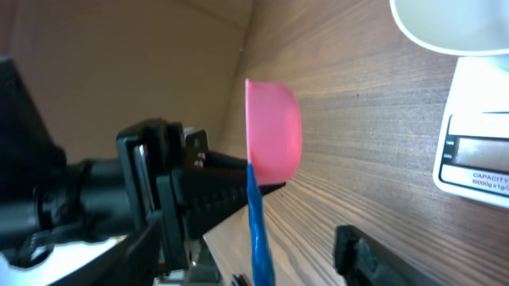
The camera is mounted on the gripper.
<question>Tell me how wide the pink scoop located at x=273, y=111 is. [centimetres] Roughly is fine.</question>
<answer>3 centimetres</answer>
